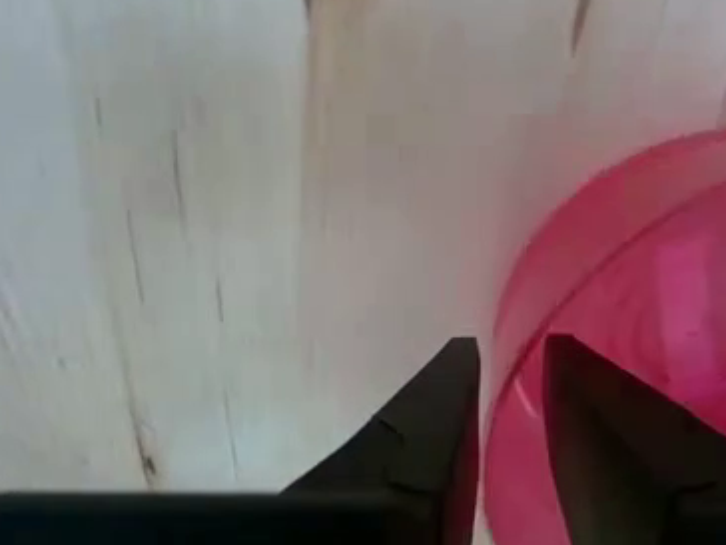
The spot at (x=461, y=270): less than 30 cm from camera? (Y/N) Y
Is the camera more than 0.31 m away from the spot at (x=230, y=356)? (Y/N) N
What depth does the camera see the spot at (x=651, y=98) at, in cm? 13.1 cm
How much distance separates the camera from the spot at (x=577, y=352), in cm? 9.1 cm
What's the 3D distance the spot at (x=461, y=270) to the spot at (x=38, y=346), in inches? 3.9 in
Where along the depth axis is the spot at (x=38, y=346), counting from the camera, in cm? 15.9 cm
